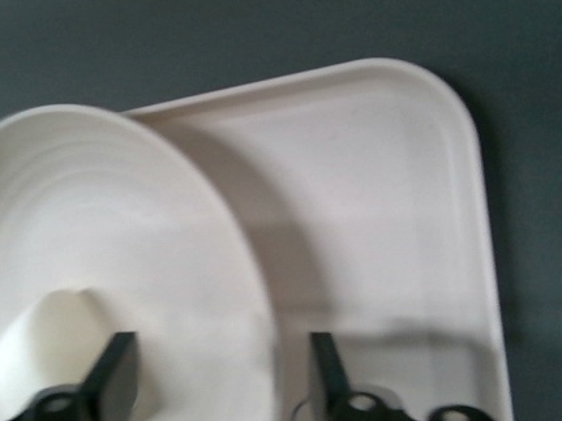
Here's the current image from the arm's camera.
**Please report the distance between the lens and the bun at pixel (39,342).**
About 7.9 inches

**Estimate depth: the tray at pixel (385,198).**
About 7.3 inches

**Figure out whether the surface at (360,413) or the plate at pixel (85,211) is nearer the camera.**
The surface at (360,413)

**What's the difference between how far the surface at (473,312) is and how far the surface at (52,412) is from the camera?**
About 2.6 inches

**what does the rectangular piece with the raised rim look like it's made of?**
it looks like smooth, pale plastic.

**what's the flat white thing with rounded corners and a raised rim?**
a tray

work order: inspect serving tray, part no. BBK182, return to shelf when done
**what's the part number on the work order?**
BBK182

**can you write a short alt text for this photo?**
a round off-white dish overlaps a pale tray on a dark surface, with black gripper fingers at the bottom edge.

